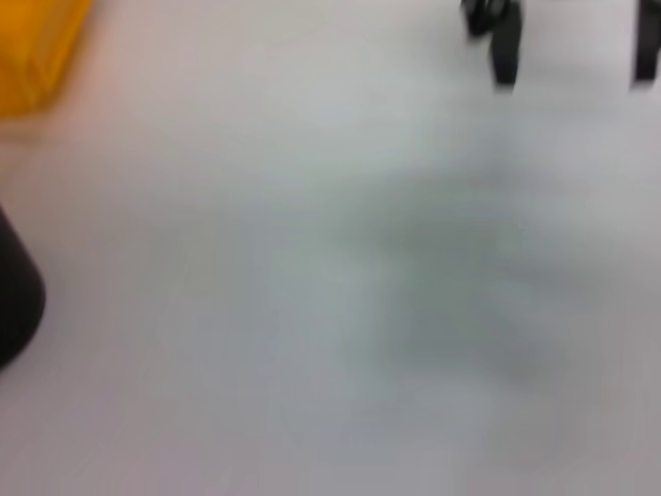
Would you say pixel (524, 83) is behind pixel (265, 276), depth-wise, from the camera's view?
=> Yes
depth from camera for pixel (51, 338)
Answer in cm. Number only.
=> 28.7
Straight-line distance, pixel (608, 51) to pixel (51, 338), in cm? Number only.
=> 39.3
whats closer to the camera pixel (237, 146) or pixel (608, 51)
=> pixel (237, 146)
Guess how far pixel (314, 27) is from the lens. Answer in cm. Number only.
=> 42.4
